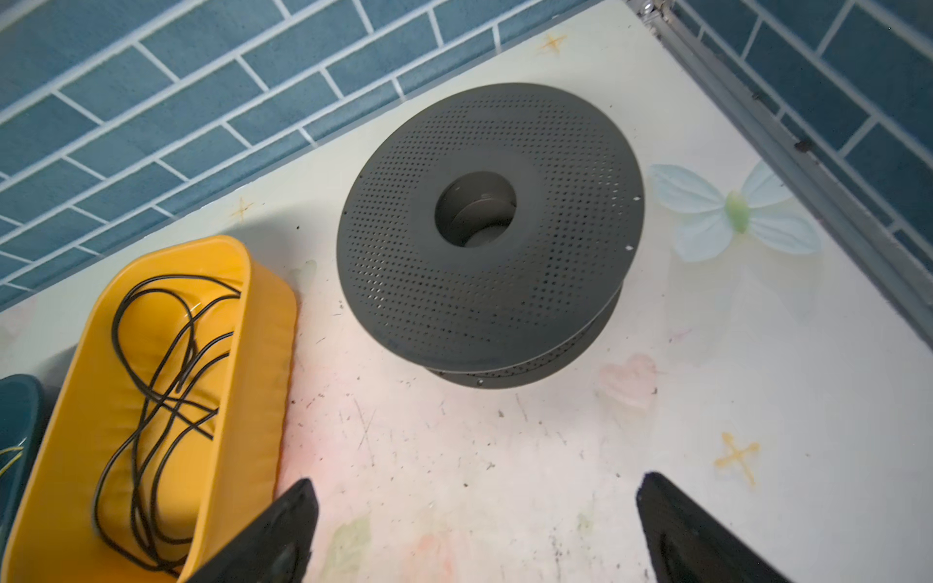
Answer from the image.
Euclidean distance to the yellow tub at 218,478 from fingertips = 0.192 m.
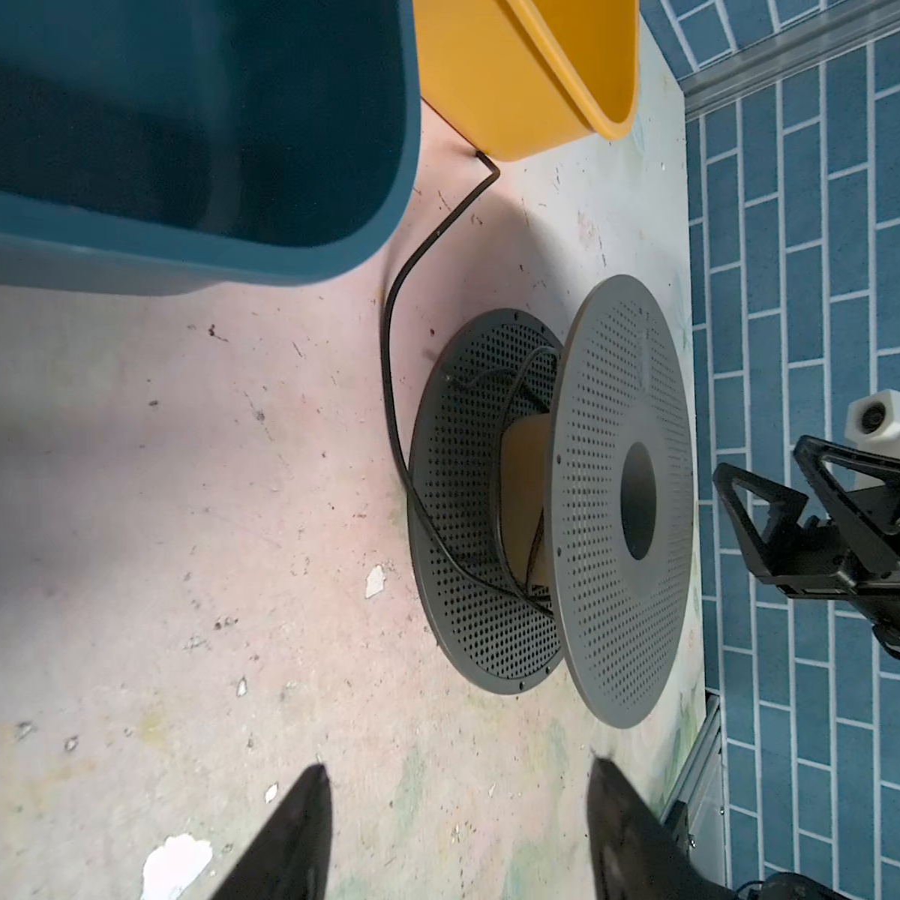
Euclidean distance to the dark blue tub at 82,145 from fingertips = 0.159 m.
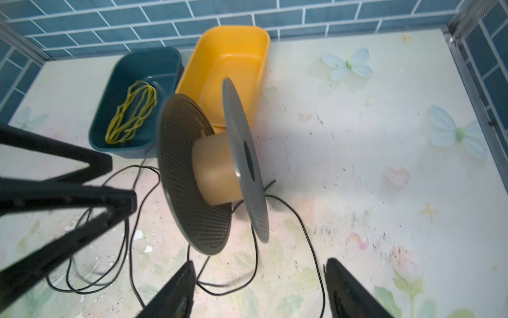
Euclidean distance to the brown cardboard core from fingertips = 0.127 m.
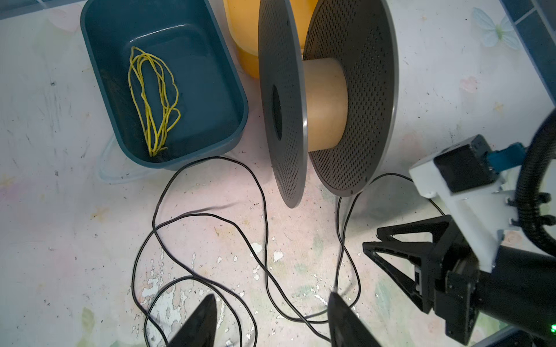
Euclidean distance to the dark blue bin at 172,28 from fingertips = 0.407 m.
